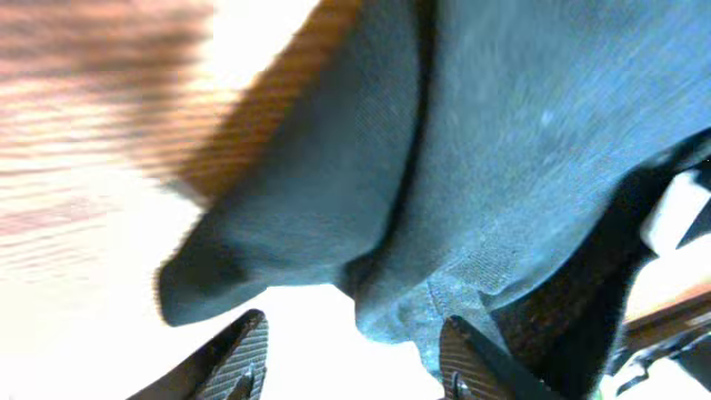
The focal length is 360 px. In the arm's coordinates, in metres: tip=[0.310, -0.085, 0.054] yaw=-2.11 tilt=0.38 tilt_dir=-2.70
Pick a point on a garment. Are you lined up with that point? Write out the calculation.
Garment: at (396, 182)
Spot straight below the gripper: (304, 190)
Error right in the image ≈ 0.035 m
Error up in the image ≈ 0.002 m
Image right, in the arm's axes = (cos(yaw), sin(yaw)) = (cos(-2.11), sin(-2.11)) = (-0.513, -0.858)
Image up, in the arm's axes = (-sin(yaw), cos(yaw)) = (0.858, -0.513)
Move = error right × image right + error up × image up = 0.035 × (-0.513, -0.858) + 0.002 × (0.858, -0.513) = (-0.016, -0.031) m
Goal = tip + move = (0.310, -0.085) + (-0.016, -0.031) = (0.294, -0.116) m
Distance to move = √((-0.016)² + (-0.031)²) = 0.035 m
Lined up (within 0.02 m)? 0.035 ≥ 0.02, so no
